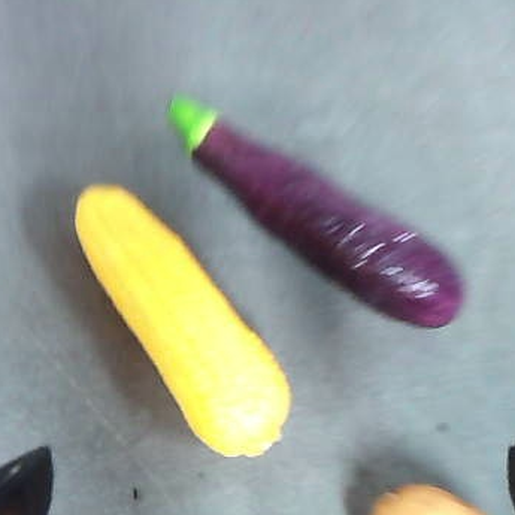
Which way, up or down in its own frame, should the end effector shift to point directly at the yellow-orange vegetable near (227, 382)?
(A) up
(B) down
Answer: B
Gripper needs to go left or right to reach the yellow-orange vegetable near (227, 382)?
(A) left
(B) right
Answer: A
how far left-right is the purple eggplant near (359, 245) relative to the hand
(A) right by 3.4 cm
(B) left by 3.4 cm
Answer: A
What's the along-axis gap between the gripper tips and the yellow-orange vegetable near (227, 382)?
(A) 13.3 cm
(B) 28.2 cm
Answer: A
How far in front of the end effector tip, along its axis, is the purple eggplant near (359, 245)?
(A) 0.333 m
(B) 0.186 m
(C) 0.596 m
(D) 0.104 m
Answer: B
